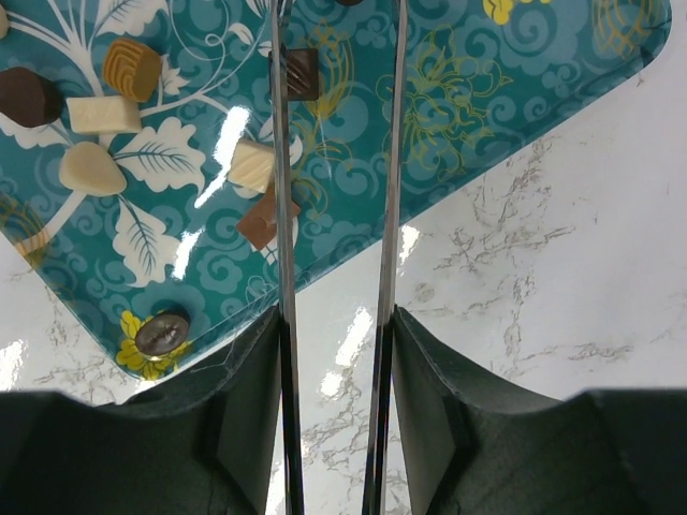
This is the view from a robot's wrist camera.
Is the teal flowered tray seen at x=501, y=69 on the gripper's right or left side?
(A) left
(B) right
(B)
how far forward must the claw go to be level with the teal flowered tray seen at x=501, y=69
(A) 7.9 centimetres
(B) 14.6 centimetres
(B)
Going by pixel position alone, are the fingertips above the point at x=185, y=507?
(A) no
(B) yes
(B)
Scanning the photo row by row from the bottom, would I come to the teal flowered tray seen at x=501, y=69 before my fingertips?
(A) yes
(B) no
(B)
